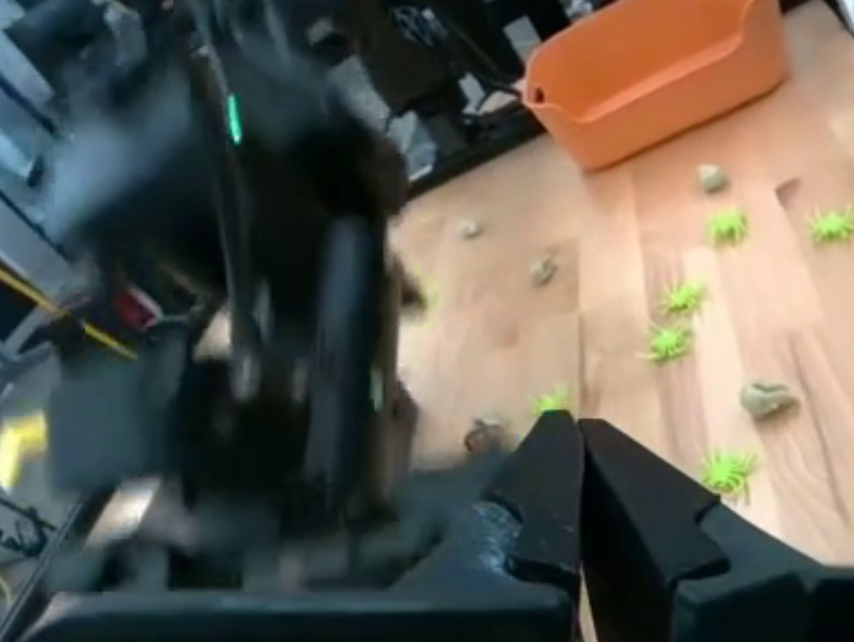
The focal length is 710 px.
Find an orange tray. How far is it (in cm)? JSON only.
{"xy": [642, 64], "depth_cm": 64.8}
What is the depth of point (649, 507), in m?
0.07
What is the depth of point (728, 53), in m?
0.51
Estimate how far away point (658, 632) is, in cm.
6.3
